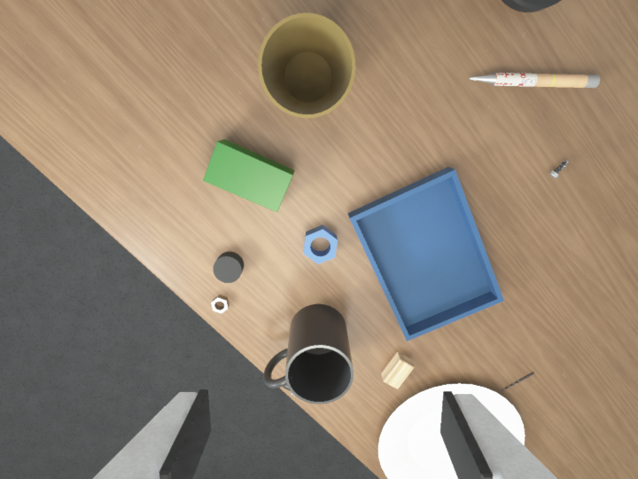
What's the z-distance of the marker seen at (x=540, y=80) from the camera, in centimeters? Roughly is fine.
45 centimeters
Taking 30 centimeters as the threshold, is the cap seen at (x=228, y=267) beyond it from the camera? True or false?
True
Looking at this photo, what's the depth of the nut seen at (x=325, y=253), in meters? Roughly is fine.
0.51 meters
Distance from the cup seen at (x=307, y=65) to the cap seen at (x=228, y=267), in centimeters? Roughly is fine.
25 centimeters
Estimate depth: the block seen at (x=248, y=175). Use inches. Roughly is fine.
18 inches
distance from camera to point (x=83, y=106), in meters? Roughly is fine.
0.46 meters
